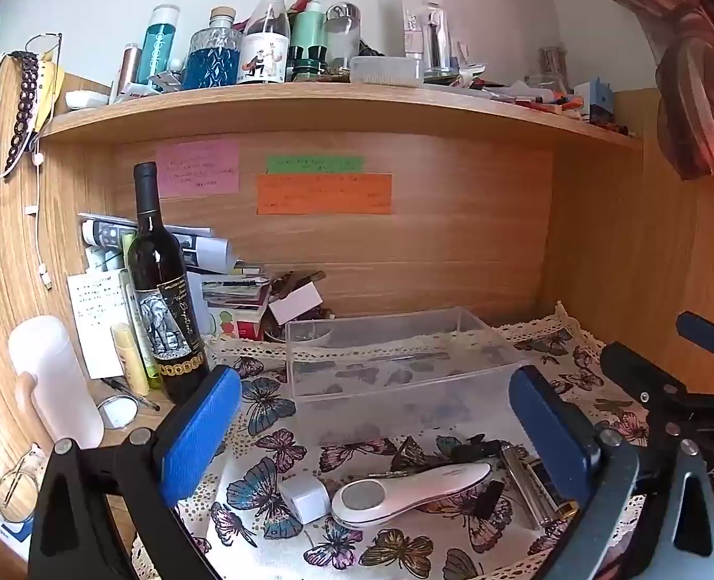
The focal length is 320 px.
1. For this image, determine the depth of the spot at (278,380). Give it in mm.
399 mm
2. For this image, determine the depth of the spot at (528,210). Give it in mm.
517 mm
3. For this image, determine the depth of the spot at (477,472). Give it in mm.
245 mm
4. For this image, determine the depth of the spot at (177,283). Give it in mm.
313 mm
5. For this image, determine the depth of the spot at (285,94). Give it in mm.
231 mm
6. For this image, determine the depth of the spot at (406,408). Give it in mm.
301 mm
